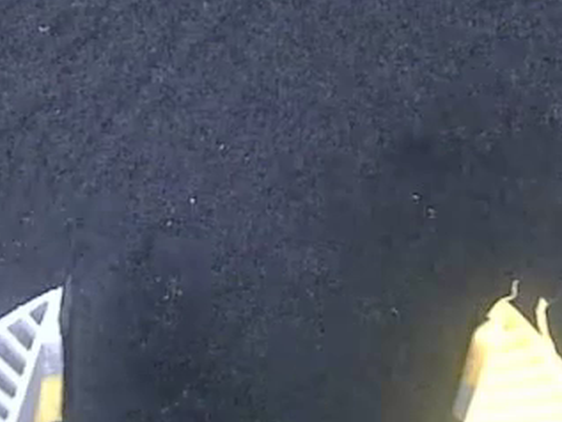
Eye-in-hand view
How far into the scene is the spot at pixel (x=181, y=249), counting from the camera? 16.1 cm
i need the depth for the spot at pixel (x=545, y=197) 19.0 cm
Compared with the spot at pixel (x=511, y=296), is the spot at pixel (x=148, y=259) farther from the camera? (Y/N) N
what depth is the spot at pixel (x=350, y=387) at 17.1 cm
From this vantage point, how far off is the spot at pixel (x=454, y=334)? 18.0 cm
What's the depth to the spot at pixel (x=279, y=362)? 16.6 cm
